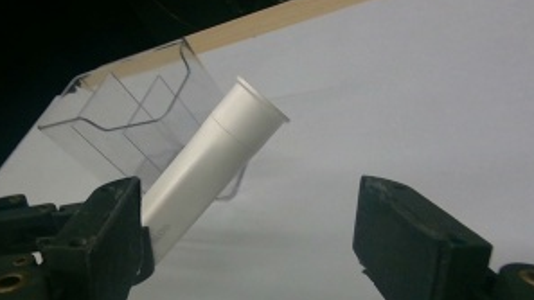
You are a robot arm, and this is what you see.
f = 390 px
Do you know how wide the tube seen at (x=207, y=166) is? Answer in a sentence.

The physical width of the tube seen at (x=207, y=166) comes out to 2.3 centimetres.

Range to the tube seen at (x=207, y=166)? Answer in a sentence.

The range from the camera to the tube seen at (x=207, y=166) is 15.2 centimetres.

